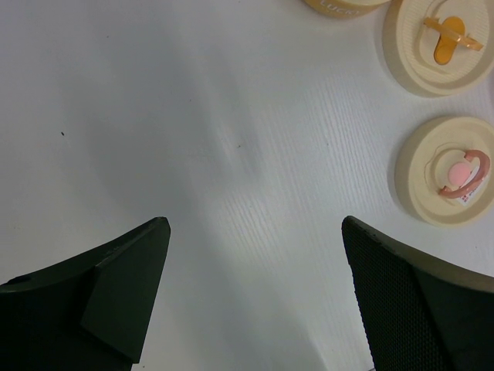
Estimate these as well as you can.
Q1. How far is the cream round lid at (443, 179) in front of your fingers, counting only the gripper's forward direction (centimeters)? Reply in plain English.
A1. Along the tool axis, the cream round lid at (443, 179) sits beyond the tool tip by 11.9cm.

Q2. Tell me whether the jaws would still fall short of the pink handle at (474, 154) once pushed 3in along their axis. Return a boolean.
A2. true

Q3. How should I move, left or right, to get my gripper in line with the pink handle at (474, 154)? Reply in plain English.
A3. The pink handle at (474, 154) lies to the gripper's right.

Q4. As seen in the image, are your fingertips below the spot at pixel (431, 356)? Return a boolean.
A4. False.

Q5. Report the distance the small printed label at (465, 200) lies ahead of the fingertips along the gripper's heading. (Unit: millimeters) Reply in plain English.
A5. Along the gripper's pointing direction, the small printed label at (465, 200) lies ahead of the fingertips by 108mm.

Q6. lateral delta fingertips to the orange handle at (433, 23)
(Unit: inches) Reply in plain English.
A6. To line the gripper up with the orange handle at (433, 23), it needs to move 6.3in to the right.

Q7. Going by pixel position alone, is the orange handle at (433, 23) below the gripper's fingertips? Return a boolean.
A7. False.

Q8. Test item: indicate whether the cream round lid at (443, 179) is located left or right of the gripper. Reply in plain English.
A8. To line up with the cream round lid at (443, 179), the gripper must shift right.

